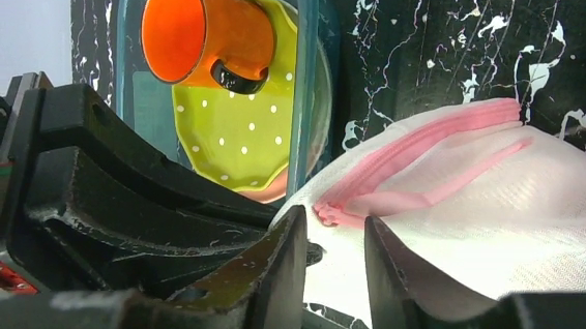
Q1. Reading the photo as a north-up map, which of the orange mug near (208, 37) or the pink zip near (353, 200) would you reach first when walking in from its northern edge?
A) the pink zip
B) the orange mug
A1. B) the orange mug

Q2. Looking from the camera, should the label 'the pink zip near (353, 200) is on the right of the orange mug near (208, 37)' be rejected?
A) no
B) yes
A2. A) no

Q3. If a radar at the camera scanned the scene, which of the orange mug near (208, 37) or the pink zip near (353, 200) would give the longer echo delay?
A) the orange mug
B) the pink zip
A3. A) the orange mug

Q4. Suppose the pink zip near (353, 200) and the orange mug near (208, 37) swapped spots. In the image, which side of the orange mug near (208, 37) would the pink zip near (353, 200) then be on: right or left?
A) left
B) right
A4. A) left

